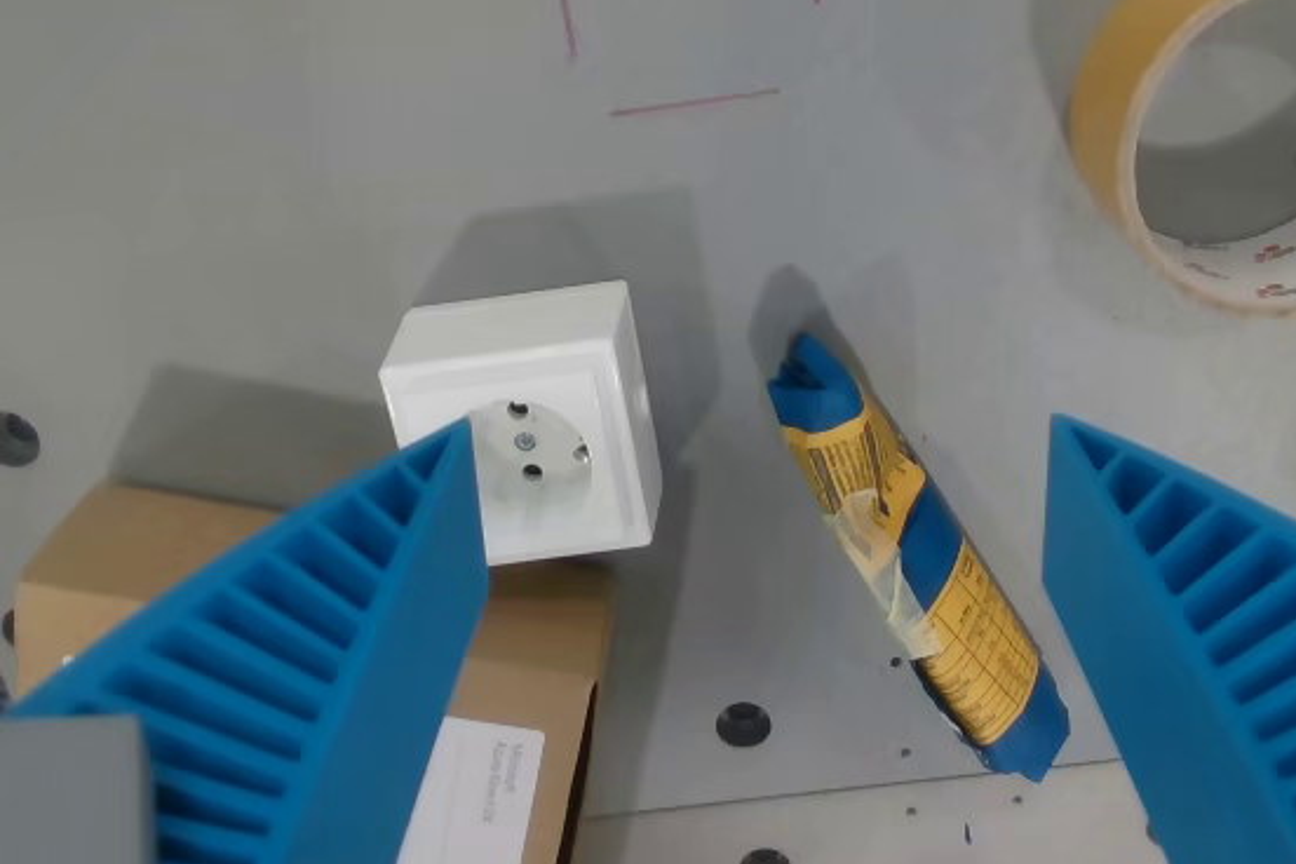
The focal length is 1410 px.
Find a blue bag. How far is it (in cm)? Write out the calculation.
Pixel: (912, 562)
Edges: (785, 358), (1046, 771)
Apparent size = √((1046 - 785)² + (771 - 358)²) = 489 px
Real size ≈ 15.1 cm
Distance from the camera = focal length · real size / apparent size = 1410 · 15.1 / 489 = 43.5 cm
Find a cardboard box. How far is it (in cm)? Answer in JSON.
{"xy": [139, 574], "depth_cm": 38.3}
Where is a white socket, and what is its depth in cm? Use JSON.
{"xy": [536, 421], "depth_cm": 37.9}
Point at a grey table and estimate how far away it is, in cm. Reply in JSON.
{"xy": [282, 104], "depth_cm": 37.5}
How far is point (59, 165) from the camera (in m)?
0.381
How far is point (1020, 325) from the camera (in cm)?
40.7
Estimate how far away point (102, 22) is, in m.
0.365
